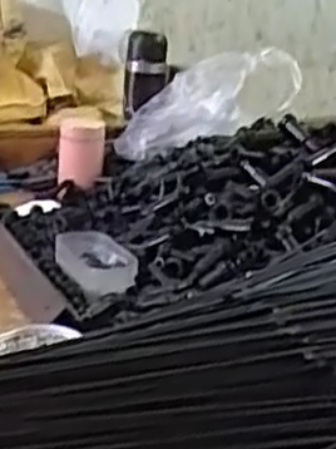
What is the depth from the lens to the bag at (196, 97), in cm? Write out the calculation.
Opposite edges: (113, 143), (301, 72)
Physical span across the view ≈ 29.2 cm
Apparent span = sqrt((301 - 113)^2 + (143 - 72)^2) = 201 px
Focal length ≈ 870 px
Distance from the camera = focal length * physical span / apparent span = 870 * 29.2 / 201 = 126.4 cm
